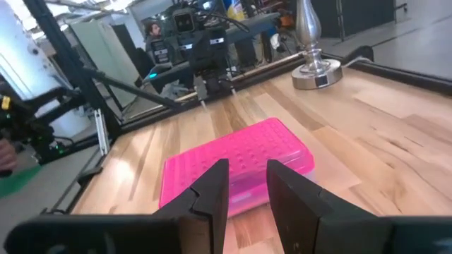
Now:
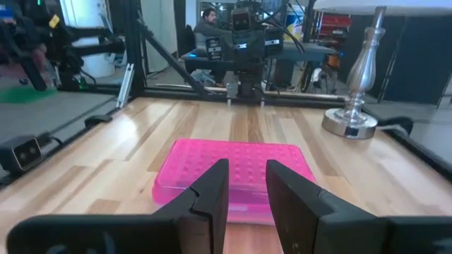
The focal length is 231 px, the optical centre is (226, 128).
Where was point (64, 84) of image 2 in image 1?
[44, 156]
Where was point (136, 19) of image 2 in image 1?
[83, 66]
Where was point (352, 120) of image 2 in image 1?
[317, 70]
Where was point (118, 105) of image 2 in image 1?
[103, 153]
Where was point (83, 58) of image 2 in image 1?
[51, 124]
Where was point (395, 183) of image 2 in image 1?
[374, 110]
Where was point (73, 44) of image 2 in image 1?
[35, 115]
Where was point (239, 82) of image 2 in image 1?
[205, 81]
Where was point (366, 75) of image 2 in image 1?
[311, 24]
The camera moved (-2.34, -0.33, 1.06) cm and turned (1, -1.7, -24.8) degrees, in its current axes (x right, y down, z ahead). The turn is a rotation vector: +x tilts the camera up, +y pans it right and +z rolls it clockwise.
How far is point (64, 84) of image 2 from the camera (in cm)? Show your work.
Match in image 1: (44, 156)
Lens distortion: small
With the camera's turn undone = (44, 156) rotated by (-1, 1.7, 24.8) degrees = (59, 84)
Disparity in x = 59 - 64 = -5 px, too small to triangulate
Depth ≈ 77.0 cm
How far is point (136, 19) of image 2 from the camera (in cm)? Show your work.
Match in image 1: (83, 66)
Lens distortion: small
With the camera's turn undone = (83, 66) rotated by (-1, 1.7, 24.8) degrees = (130, 20)
Disparity in x = 130 - 136 = -6 px, too small to triangulate
Depth ≈ 66.6 cm
